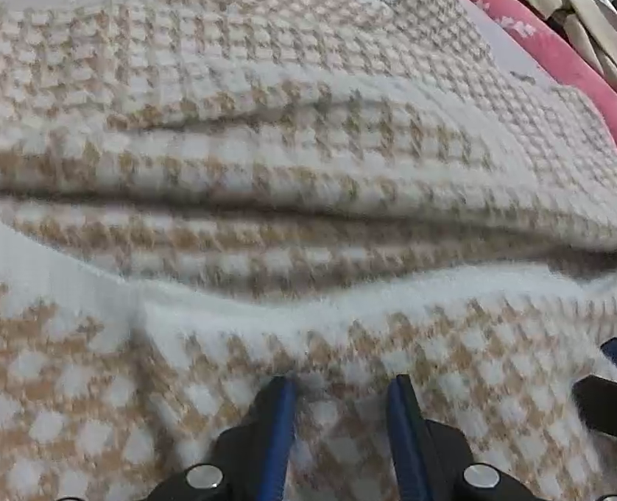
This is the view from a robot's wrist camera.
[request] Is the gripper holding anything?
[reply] It doesn't clearly hold anything; its fingers are apart over the soft fabric.
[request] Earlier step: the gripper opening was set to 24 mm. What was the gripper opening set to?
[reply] 24 mm
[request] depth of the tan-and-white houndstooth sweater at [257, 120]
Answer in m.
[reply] roughly 0.172 m
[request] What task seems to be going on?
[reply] The gripper seems to be handling cloth, perhaps to fold or straighten it.
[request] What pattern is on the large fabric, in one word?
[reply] Houndstooth
